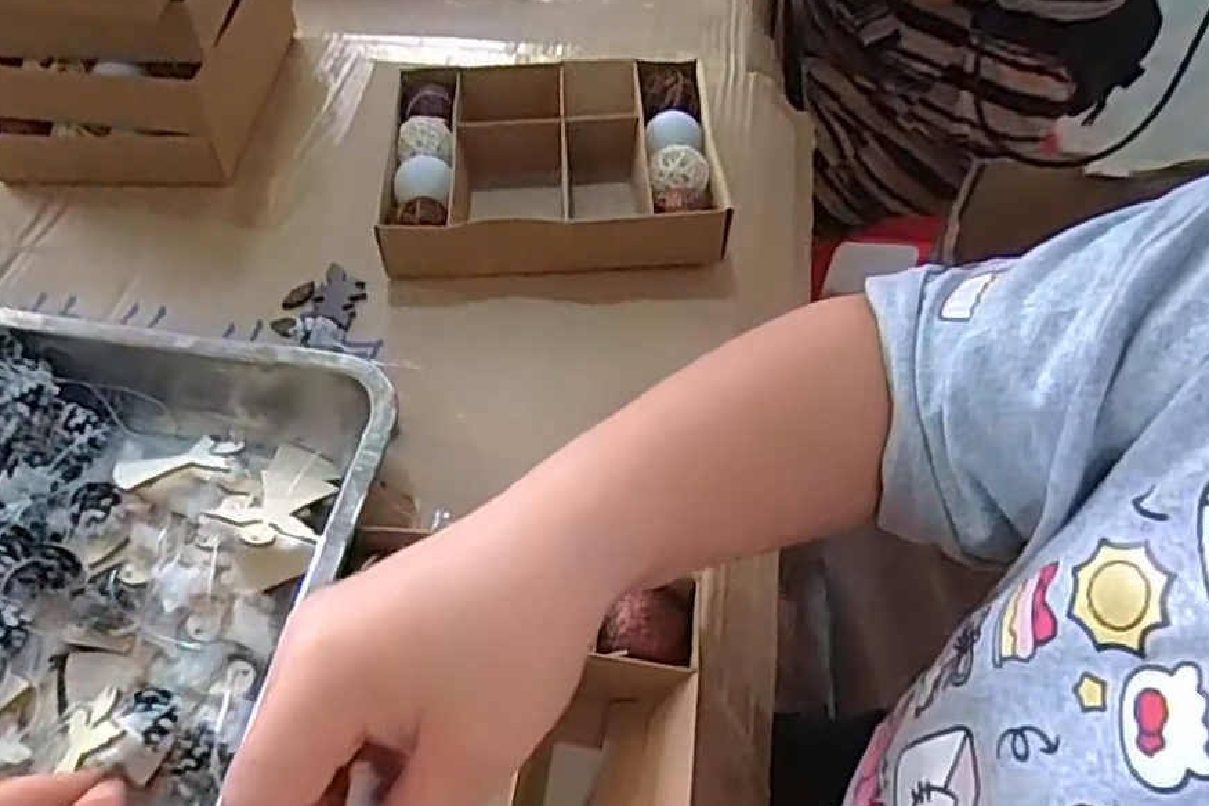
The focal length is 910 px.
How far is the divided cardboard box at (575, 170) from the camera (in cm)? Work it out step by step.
Endpoints: (374, 228), (732, 209)
True size ≈ 23.4 cm
Size in the image = √((732 - 374)² + (228 - 209)²) = 359 px
Distance = focal length × true size / size in the image = 910 × 23.4 / 359 = 59.3 cm
